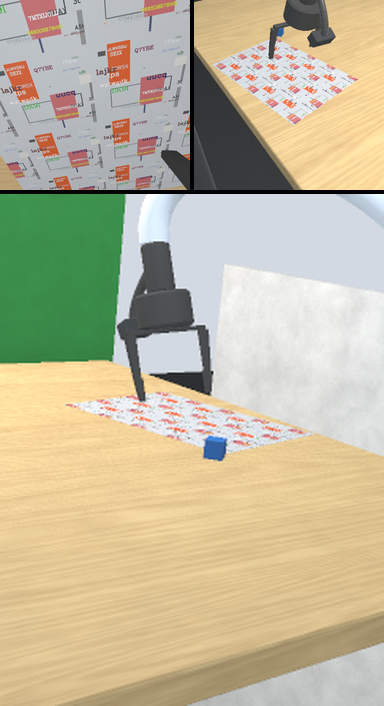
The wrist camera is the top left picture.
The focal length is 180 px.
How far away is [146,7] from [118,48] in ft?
0.08

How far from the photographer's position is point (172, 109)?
152 mm

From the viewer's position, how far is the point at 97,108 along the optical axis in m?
0.14

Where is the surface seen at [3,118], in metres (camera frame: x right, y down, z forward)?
(-0.069, 0.018, 0.127)

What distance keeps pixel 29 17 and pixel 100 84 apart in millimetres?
62

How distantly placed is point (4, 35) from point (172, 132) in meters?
0.15

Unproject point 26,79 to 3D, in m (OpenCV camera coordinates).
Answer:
(-0.045, -0.010, 0.113)

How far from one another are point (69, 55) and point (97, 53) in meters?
0.02

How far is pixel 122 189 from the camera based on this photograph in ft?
0.70

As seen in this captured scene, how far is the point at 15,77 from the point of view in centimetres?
11.1

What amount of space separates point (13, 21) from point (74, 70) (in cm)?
4.6

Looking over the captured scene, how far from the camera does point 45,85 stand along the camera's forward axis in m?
0.12

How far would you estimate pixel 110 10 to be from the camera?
100 mm

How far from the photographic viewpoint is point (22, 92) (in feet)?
0.39

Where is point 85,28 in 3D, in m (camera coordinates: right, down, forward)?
(-0.006, -0.038, 0.102)

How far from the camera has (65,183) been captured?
0.19 meters

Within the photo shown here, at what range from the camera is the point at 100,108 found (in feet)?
0.46
